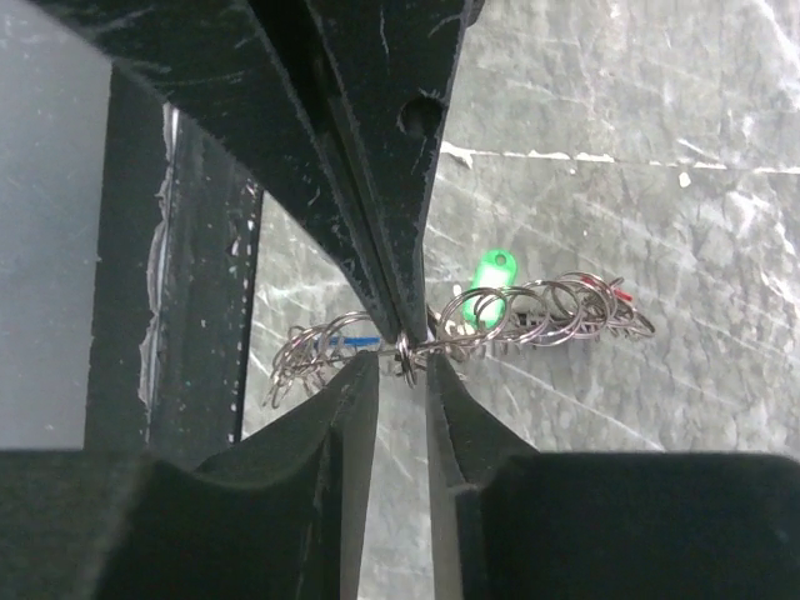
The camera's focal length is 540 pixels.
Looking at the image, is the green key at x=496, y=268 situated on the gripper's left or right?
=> That's right.
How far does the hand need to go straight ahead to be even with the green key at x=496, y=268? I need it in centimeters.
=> That'd be 14.0 centimeters.
